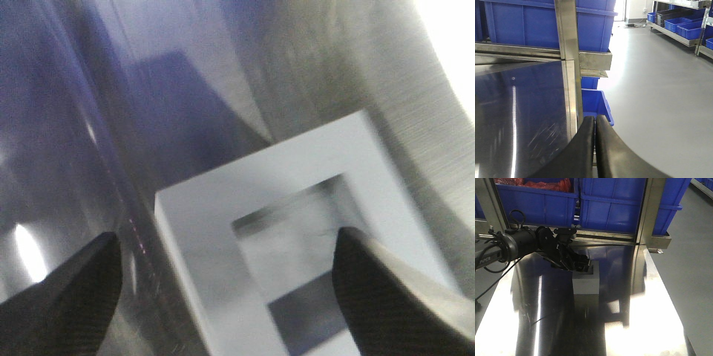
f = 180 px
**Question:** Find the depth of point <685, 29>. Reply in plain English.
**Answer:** In this image, the depth of point <685, 29> is roughly 2.78 m.

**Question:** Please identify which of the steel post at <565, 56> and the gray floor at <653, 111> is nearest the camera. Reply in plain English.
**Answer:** Between the steel post at <565, 56> and the gray floor at <653, 111>, the one more in the foreground is the steel post.

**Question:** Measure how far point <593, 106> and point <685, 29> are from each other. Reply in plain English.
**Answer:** Point <593, 106> and point <685, 29> are 2.22 m apart.

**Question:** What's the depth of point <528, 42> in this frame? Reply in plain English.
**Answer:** Point <528, 42> lies at roughly 0.70 m from the camera.

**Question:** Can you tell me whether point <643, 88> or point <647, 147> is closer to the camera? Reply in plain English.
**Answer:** In the depth comparison of point <643, 88> and point <647, 147>, the closer one is point <647, 147>.

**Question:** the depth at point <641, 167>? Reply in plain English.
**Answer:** The distance between the lens and point <641, 167> is 0.06 m.

